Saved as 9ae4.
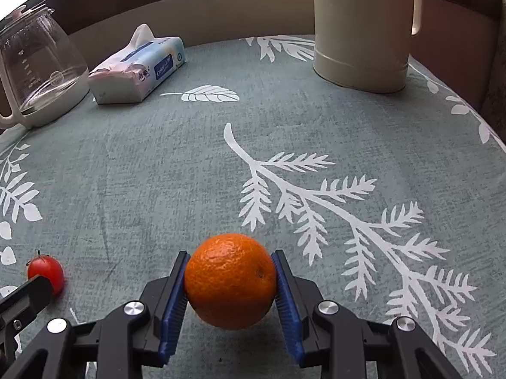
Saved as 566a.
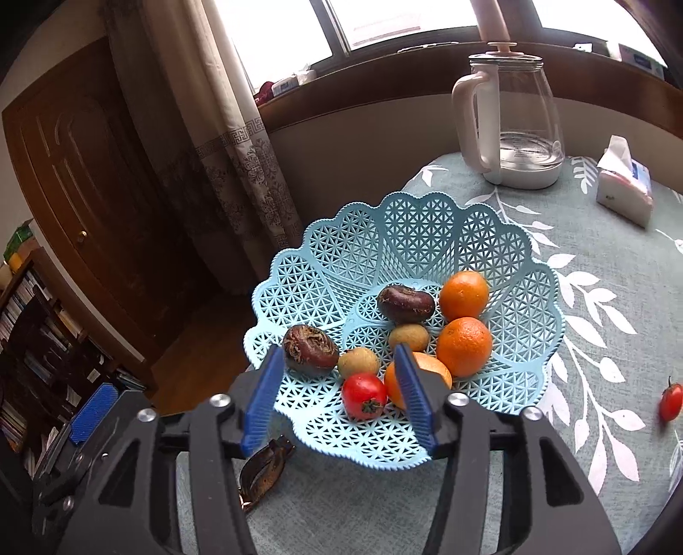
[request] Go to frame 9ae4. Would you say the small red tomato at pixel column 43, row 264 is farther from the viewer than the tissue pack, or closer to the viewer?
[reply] Closer
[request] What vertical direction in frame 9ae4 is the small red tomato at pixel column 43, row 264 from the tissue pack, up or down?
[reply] Down
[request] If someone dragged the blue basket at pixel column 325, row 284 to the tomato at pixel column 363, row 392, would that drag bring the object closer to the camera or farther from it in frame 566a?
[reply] Closer
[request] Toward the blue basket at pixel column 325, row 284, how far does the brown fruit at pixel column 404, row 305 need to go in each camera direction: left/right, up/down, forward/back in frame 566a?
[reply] 0.056m left, then 0.014m up, then 0.058m forward
